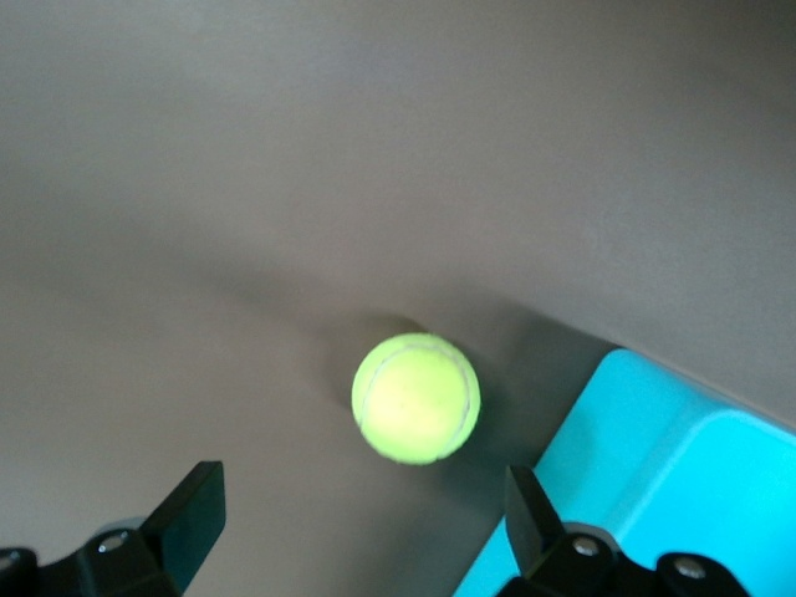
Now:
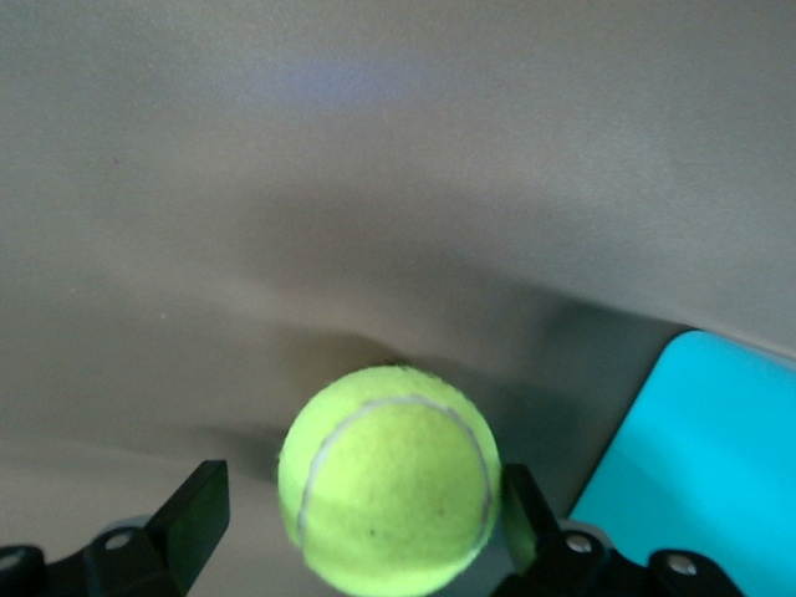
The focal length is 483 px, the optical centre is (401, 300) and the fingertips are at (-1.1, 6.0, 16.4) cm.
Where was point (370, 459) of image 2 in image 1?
[407, 370]
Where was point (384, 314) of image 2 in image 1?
[424, 306]
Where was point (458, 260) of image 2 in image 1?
[471, 281]
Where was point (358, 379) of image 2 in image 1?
[405, 336]
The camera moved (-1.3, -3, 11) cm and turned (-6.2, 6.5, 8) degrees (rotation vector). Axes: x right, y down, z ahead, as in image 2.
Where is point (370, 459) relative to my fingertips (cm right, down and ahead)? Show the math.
Same point in image 1: (407, 370)
Lens distortion: small
Corrected for the turn = (407, 370) rotated by (6.2, -6.5, -8) degrees = (358, 320)
Disparity in y = 320 - 459 = -139 px
Pixels from centre = 320 - 300 = 20 px
Depth = (focal length * move down - pixels from centre * move ahead) / disparity = (483 * (-3) - 20 * 11) / (-139) = (-1449 - 220) / (-139) = -1669 / (-139) = 12.0 cm
Right of the camera = (x - centre x) * depth / focal length = (370 - 401) * 12.0 / 483 = -0.8 cm
Down from the camera = (y - centre y) * depth / focal length = (459 - 300) * 12.0 / 483 = 4.0 cm
Offset = (right, down, depth) - fingertips = (-0.8, 4.0, 12.0) - (-1.1, 6.0, 16.4) = (0.3, -2.0, -4.4) cm
Would the fingertips close on that exact spot? no
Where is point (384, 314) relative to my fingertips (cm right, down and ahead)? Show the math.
Same point in image 1: (424, 306)
Lens distortion: small
Corrected for the turn = (424, 306) rotated by (6.2, -6.5, -8) degrees = (366, 254)
Disparity in y = 254 - 314 = -60 px
Pixels from centre = 254 - 300 = -46 px
Depth = (focal length * move down - pixels from centre * move ahead) / disparity = (483 * (-3) - (-46) * 11) / (-60) = (-1449 - (-506)) / (-60) = -943 / (-60) = 15.7 cm
Right of the camera = (x - centre x) * depth / focal length = (384 - 401) * 15.7 / 483 = -0.6 cm
Down from the camera = (y - centre y) * depth / focal length = (314 - 300) * 15.7 / 483 = 0.5 cm
Offset = (right, down, depth) - fingertips = (-0.6, 0.5, 15.7) - (-1.1, 6.0, 16.4) = (0.5, -5.5, -0.7) cm
Would the fingertips close on that exact spot? no
